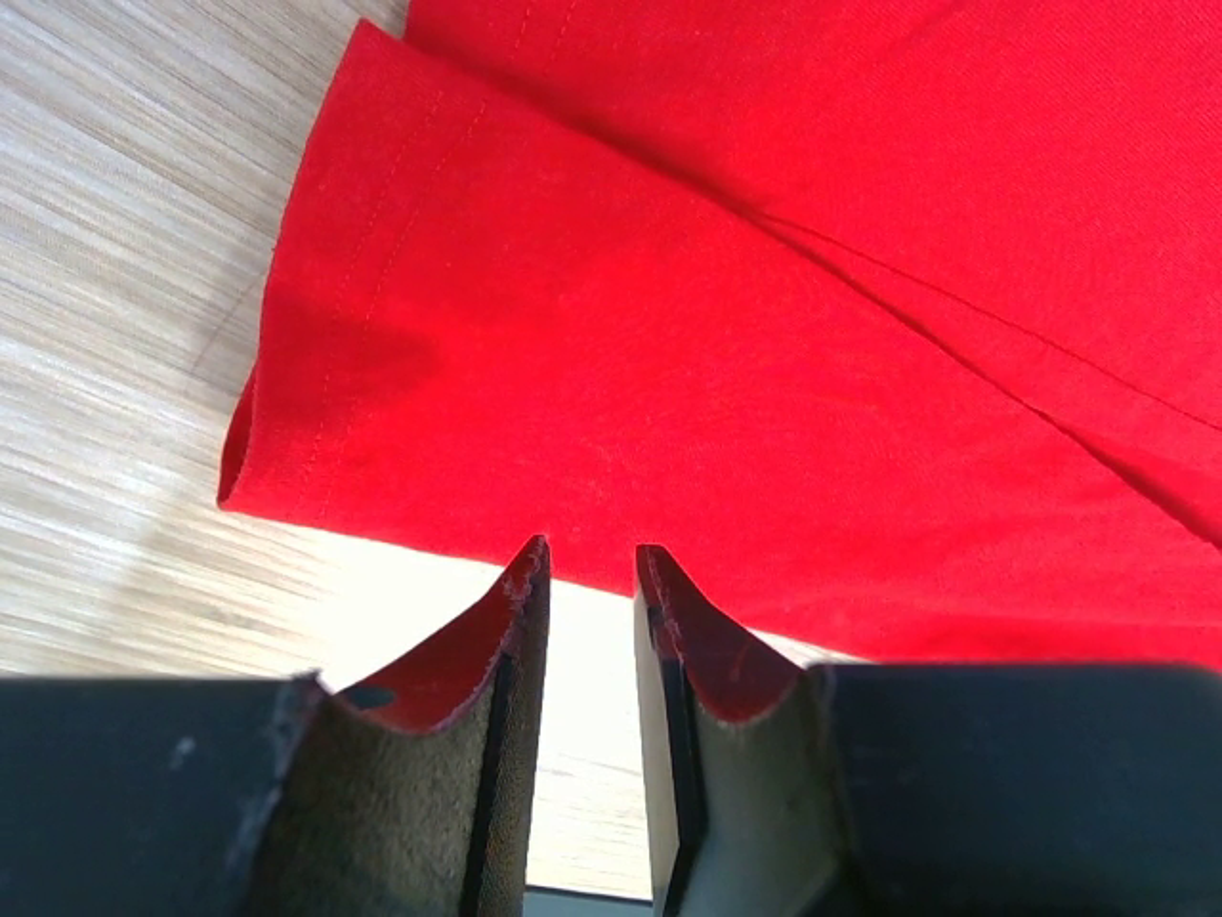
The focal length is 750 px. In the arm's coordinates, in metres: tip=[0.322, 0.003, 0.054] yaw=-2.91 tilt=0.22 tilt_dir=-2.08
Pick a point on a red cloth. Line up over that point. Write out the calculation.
Red cloth: at (821, 297)
Going straight down, the gripper lands at: (572, 431)
Offset right in the image ≈ 0.054 m
Offset up in the image ≈ 0.034 m
Image right, in the arm's axes = (cos(yaw), sin(yaw)) = (cos(-2.91), sin(-2.91)) = (-0.973, -0.230)
Image up, in the arm's axes = (-sin(yaw), cos(yaw)) = (0.230, -0.973)
Move = offset right × image right + offset up × image up = 0.054 × (-0.973, -0.230) + 0.034 × (0.230, -0.973) = (-0.045, -0.046) m
Target = tip + move = (0.322, 0.003) + (-0.045, -0.046) = (0.277, -0.043) m
Length of the move = √((-0.045)² + (-0.046)²) = 0.064 m
Lined up to begin with (within 0.02 m)? 0.064 ≥ 0.02, so no
